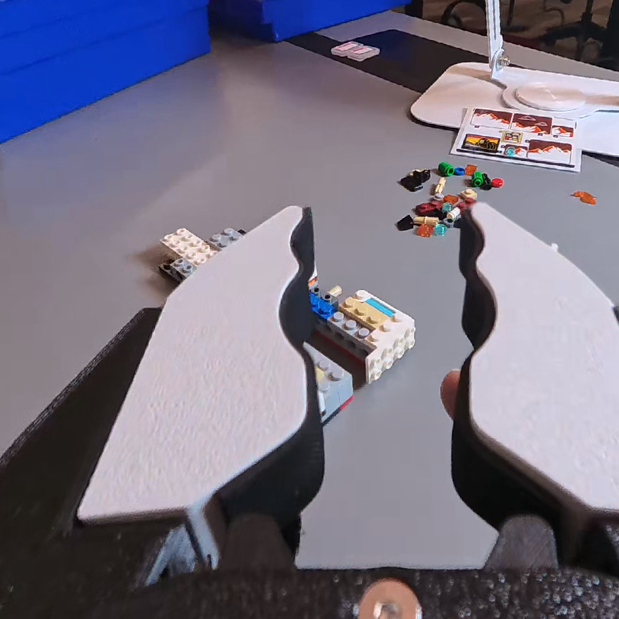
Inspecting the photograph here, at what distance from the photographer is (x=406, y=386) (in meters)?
0.24

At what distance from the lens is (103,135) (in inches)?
17.88

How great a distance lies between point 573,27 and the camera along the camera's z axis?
231.7 cm

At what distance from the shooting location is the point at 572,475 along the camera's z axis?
6.4cm

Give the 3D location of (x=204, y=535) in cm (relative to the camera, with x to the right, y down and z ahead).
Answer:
(-1.1, 2.6, 7.0)

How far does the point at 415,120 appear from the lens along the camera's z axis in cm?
43.9

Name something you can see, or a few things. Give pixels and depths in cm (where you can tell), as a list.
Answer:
- small white-grey build (192, 249)
- sticker sheet (519, 140): 39.0 cm
- white stand (549, 106): 41.8 cm

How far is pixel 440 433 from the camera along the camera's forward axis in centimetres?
22.0

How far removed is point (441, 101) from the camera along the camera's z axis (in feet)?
1.49

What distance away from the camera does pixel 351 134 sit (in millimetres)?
428
